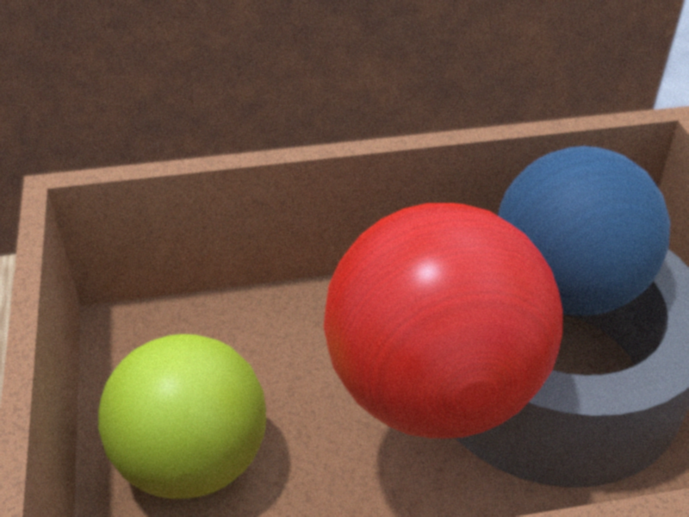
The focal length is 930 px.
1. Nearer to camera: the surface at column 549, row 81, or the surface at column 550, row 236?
The surface at column 550, row 236
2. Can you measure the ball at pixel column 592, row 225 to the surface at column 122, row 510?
8 inches
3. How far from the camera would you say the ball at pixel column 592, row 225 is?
13 inches
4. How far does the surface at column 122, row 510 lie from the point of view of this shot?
14 inches
